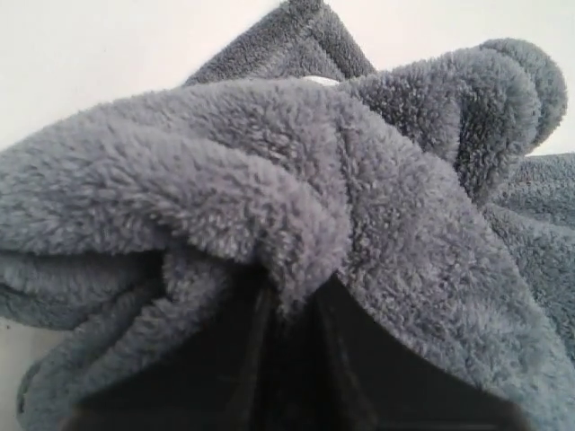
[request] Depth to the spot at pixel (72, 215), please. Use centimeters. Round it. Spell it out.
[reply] Nine centimetres
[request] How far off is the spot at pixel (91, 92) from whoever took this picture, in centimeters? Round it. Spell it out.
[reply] Twenty-one centimetres
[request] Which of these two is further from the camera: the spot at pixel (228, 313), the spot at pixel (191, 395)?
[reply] The spot at pixel (228, 313)
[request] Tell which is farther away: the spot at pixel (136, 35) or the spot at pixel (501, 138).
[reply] The spot at pixel (136, 35)
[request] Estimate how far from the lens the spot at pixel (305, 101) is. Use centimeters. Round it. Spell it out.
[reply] Twelve centimetres
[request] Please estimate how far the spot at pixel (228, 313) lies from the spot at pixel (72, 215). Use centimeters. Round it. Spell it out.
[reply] Four centimetres
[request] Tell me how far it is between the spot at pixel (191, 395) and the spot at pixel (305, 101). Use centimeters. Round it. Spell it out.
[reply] Eight centimetres
